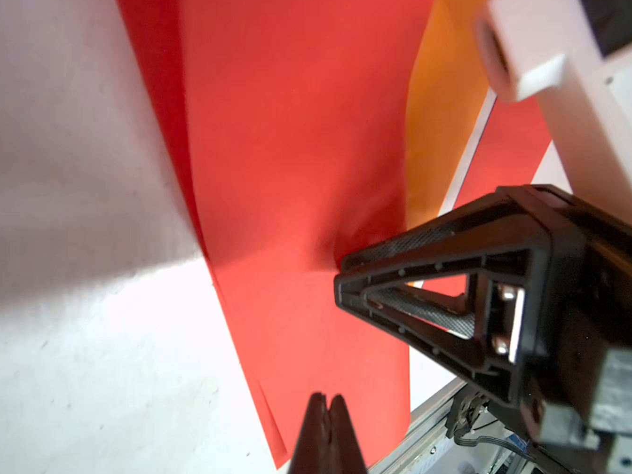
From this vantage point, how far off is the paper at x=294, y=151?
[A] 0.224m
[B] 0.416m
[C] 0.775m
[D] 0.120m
[D]
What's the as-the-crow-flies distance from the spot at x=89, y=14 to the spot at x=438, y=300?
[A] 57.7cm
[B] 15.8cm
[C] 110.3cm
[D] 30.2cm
[B]
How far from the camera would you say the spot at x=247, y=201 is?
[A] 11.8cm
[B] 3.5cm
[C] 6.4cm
[A]
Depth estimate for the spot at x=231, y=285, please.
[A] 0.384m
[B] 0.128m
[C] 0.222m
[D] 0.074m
[B]
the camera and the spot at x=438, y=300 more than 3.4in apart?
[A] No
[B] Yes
[B]
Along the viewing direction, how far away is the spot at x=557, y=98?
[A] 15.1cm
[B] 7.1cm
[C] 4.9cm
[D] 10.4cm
[D]
